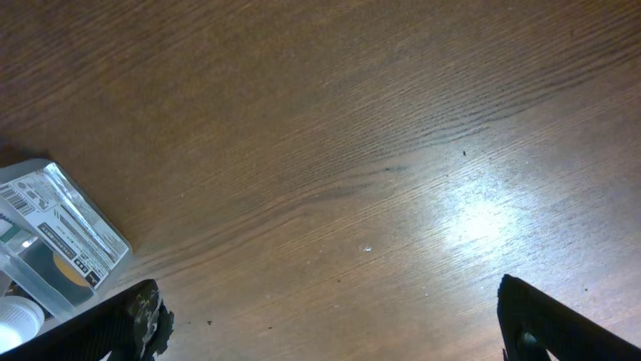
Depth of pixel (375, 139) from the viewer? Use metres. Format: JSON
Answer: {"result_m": 0.275}
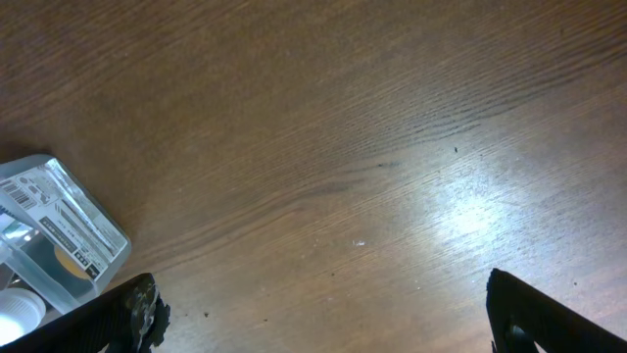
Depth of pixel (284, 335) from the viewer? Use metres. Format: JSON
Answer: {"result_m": 0.349}
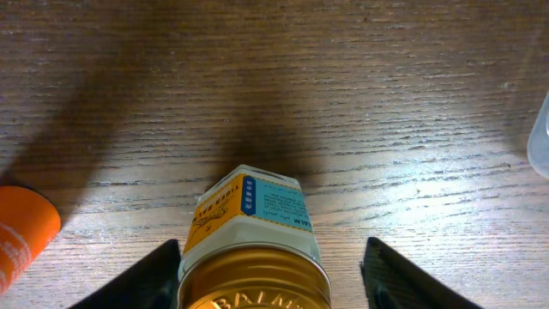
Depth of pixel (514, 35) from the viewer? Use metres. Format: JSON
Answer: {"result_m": 0.089}
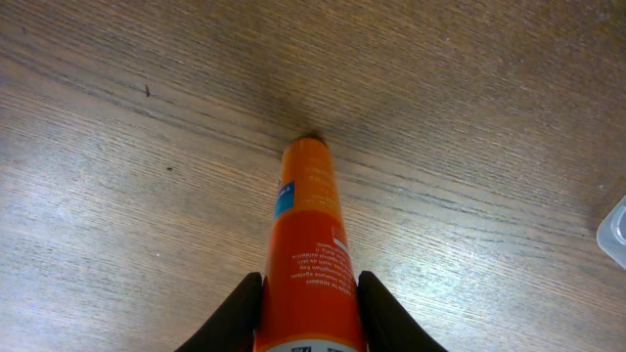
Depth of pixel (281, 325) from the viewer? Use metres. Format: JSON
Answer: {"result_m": 0.069}
